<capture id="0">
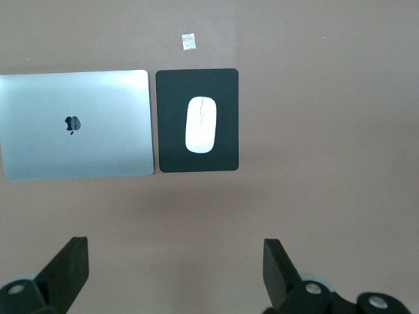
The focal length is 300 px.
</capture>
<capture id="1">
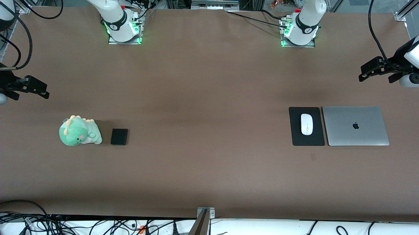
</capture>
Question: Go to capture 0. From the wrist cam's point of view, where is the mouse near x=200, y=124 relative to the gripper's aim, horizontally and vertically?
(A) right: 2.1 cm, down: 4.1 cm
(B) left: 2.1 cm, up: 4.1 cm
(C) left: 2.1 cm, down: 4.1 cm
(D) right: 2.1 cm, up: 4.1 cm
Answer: (D) right: 2.1 cm, up: 4.1 cm

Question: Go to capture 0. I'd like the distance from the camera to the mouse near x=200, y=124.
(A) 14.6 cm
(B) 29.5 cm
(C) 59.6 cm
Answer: (C) 59.6 cm

